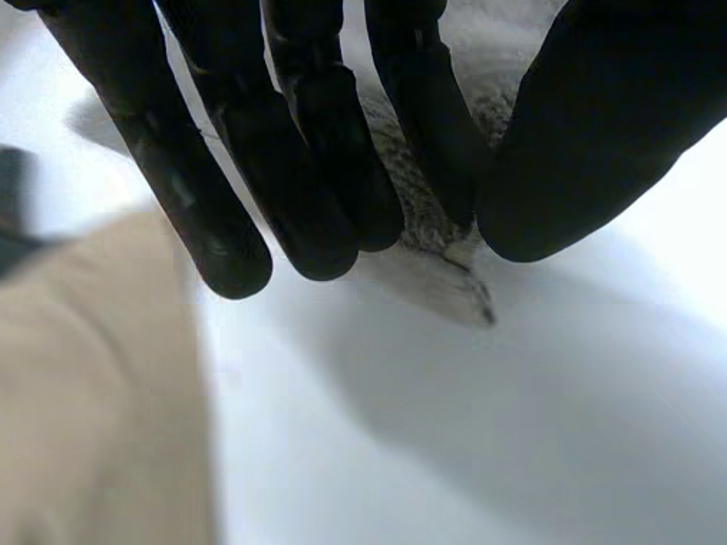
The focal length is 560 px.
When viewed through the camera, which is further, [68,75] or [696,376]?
[68,75]

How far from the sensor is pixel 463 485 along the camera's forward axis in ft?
0.603

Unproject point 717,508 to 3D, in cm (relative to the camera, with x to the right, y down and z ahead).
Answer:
(10.6, 7.1, 16.2)

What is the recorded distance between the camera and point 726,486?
0.164m

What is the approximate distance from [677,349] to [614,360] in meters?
0.020

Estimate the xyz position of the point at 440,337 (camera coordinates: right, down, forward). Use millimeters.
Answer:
(28, 24, 204)

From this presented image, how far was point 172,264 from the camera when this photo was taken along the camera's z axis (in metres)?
0.256

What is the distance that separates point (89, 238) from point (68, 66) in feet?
0.813

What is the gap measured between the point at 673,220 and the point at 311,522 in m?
0.167

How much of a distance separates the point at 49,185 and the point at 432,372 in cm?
30.2

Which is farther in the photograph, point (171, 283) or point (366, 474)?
point (171, 283)

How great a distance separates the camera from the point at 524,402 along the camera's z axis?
188 millimetres

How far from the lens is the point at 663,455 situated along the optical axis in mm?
172

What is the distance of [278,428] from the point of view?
0.676 feet

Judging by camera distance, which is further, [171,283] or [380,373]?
[171,283]

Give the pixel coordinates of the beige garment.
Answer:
(56,425)

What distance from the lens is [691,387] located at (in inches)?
6.95

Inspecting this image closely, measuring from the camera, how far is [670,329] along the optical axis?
18.5 centimetres
